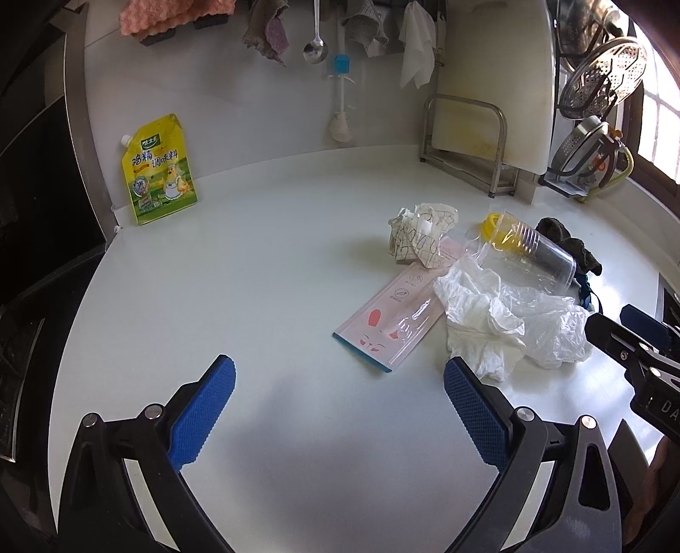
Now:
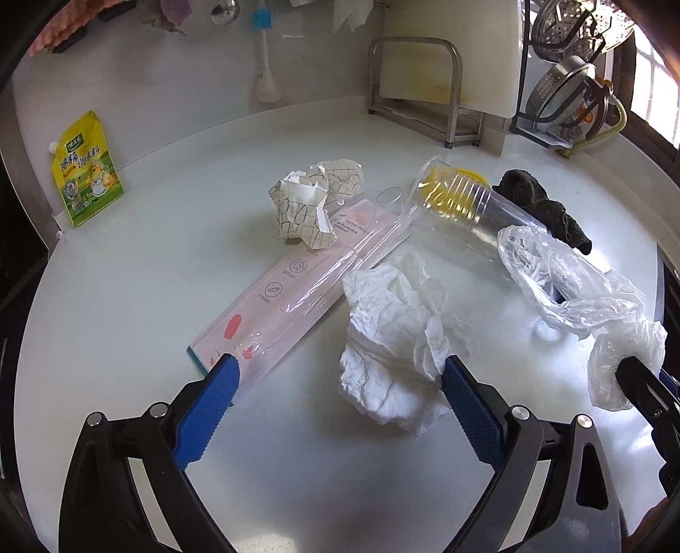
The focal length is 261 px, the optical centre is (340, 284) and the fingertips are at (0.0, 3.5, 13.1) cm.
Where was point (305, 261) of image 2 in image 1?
[420, 275]
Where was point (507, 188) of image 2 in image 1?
[542, 231]
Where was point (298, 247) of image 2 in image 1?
[410, 266]
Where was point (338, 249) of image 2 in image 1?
[441, 269]
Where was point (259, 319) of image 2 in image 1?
[397, 312]
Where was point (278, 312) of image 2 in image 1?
[410, 308]
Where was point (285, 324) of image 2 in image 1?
[423, 315]
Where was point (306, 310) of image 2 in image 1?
[436, 307]
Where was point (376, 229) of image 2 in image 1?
[462, 257]
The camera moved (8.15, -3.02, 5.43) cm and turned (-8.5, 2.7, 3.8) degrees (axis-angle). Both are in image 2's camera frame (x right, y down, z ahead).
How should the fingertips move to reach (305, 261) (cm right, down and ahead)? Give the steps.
Same point in image 1: (420, 275)
Lens distortion: small
Corrected for the turn = (420, 275) rotated by (8.5, -2.7, -3.8) degrees = (406, 231)
Shift in x = 406 - 305 = 101 px
Pixels from centre = 406 - 340 = 66 px
Depth = (focal length * move right - pixels from centre * move ahead) / shift = (261 * 8.15 - 66 * 5.43) / 101 = (2127.15 - 358.38) / 101 = 1768.77 / 101 = 17.5 cm
Right of the camera = (x - centre x) * depth / focal length = (305 - 340) * 17.5 / 261 = -2.3 cm
Down from the camera = (y - centre y) * depth / focal length = (261 - 284) * 17.5 / 261 = -1.5 cm
From the fingertips = (right, down, depth) - fingertips = (-2.3, -1.5, 17.5) - (0.0, 3.5, 13.1) = (-2.3, -5.0, 4.4) cm
If I closed now, would that point be between the fingertips? no
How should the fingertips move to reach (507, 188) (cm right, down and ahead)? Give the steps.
Same point in image 1: (542, 231)
Lens distortion: too large to triangulate
Depth by eye: about 19.0 cm
Right of the camera: about 15.2 cm
Down from the camera: about -8.8 cm
From the fingertips = (right, down, depth) - fingertips = (15.2, -8.8, 19.0) - (0.0, 3.5, 13.1) = (15.2, -12.3, 5.9) cm
If I closed now, would that point be between the fingertips? no
